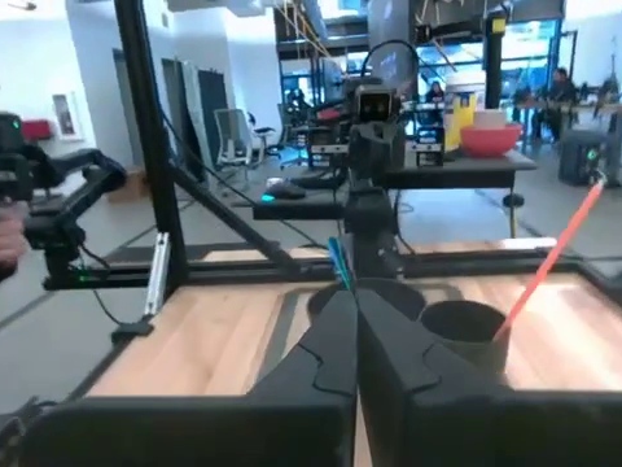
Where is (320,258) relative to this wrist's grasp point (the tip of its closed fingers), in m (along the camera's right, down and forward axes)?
(0.008, 0.031, 0.728)

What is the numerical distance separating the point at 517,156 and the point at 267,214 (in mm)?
658

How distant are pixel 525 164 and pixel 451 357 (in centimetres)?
104.6

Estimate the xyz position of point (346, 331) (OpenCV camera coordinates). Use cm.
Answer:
(0.7, 1.9, 8.1)

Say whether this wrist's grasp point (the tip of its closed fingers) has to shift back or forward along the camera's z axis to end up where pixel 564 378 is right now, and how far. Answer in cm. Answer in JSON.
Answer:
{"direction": "forward", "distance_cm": 36.4}

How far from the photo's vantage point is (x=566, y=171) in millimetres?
4398

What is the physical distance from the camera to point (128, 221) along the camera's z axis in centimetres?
386.6

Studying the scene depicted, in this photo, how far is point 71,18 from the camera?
438.3 centimetres

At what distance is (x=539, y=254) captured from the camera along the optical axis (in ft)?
2.512

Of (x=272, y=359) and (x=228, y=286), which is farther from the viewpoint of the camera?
(x=228, y=286)

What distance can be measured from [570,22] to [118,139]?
515.9 centimetres

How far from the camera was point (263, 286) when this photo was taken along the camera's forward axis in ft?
2.556

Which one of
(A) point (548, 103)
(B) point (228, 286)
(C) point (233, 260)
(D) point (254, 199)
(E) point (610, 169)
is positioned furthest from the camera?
(A) point (548, 103)

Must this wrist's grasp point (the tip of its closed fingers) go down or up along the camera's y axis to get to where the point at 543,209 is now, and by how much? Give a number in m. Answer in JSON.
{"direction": "up", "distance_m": 0.231}

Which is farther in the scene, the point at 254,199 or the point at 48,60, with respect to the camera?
the point at 48,60

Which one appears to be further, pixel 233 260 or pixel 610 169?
pixel 610 169

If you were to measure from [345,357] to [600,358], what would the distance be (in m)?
0.567

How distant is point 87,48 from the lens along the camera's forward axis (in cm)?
455.9

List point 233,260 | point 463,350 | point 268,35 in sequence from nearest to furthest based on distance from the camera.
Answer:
point 463,350
point 233,260
point 268,35

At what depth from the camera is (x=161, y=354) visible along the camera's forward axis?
0.589 m

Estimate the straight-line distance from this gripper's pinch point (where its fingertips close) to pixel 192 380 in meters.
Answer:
0.475

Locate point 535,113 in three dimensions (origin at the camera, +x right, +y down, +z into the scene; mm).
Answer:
(2640, -1407, 4890)

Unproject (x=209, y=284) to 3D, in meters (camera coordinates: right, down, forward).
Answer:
(-0.194, 0.098, 0.805)

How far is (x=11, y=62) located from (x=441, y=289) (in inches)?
197.63

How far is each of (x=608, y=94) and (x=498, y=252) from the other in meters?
4.691

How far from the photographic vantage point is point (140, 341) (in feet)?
2.049

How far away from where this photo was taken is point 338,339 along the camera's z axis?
77mm
